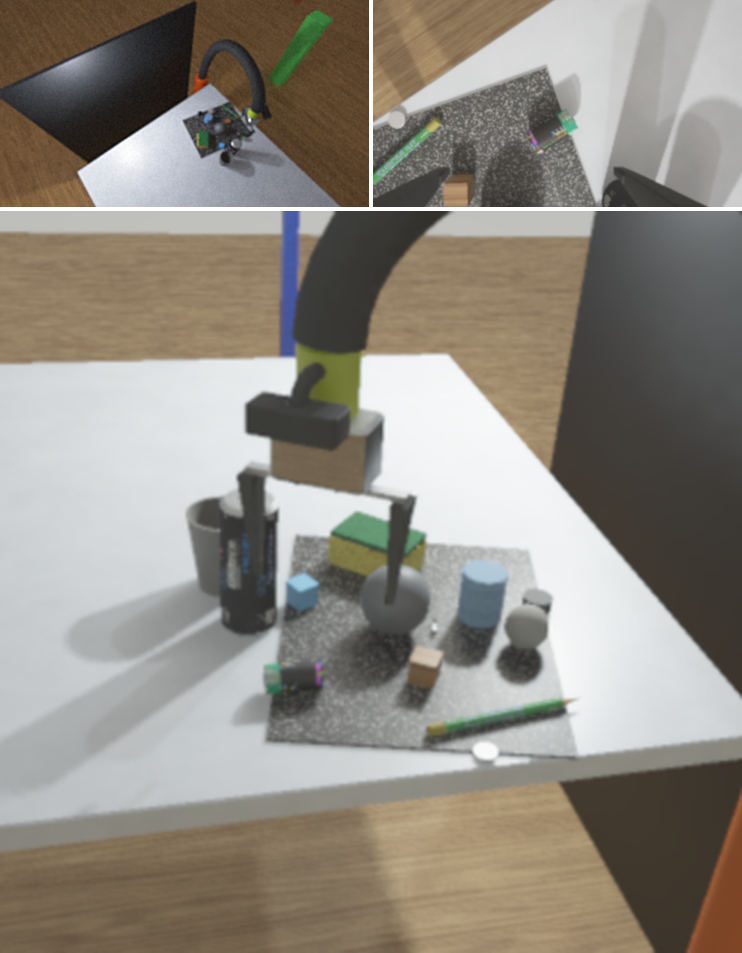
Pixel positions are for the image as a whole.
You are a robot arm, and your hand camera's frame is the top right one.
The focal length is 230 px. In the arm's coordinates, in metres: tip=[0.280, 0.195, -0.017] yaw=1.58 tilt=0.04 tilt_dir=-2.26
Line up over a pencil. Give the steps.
Pencil: pixel (392, 161)
Where the gripper would land: (534, 143)
Gap right in the image ≈ -0.155 m
Gap up in the image ≈ -0.025 m
Image right, in the arm's axes = (cos(yaw), sin(yaw)) = (cos(1.58), sin(1.58)) = (-0.009, 1.000)
Image up, in the arm's axes = (-sin(yaw), cos(yaw)) = (-1.000, -0.009)
Move = gap right · image right + gap up · image up = -0.155 · (-0.009, 1.000) + (-0.025) · (-1.000, -0.009) = (0.026, -0.155) m
Target = tip + move = (0.280, 0.195) + (0.026, -0.155) = (0.306, 0.040) m
Length of the move = √(0.026² + (-0.155)²) = 0.157 m
Lined up to begin with (within 0.02 m)? 0.157 ≥ 0.02, so no
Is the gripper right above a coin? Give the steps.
Coin: pixel (397, 119)
Where the gripper would land: (534, 143)
Gap right in the image ≈ -0.157 m
Gap up in the image ≈ 0.021 m
Image right, in the arm's axes = (cos(yaw), sin(yaw)) = (cos(1.58), sin(1.58)) = (-0.009, 1.000)
Image up, in the arm's axes = (-sin(yaw), cos(yaw)) = (-1.000, -0.009)
Move = gap right · image right + gap up · image up = -0.157 · (-0.009, 1.000) + 0.021 · (-1.000, -0.009) = (-0.020, -0.157) m
Target = tip + move = (0.280, 0.195) + (-0.020, -0.157) = (0.260, 0.038) m
Length of the move = √((-0.020)² + (-0.157)²) = 0.158 m
Lined up (within 0.02 m)? 0.158 ≥ 0.02, so no
